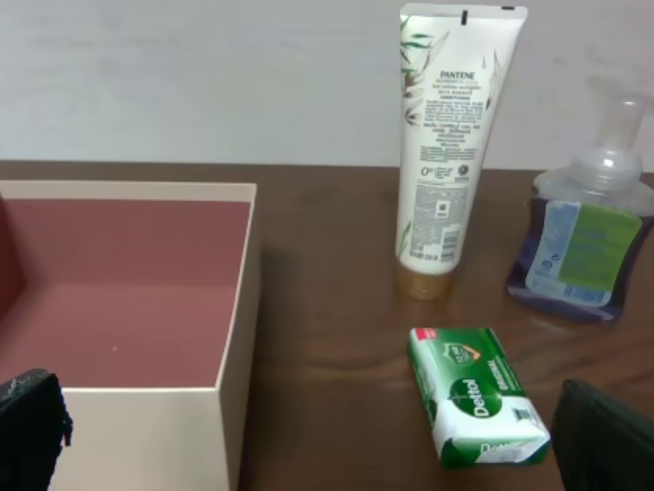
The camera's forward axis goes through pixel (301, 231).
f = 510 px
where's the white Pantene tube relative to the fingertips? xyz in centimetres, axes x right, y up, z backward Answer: (9.7, 15.5, -22.0)
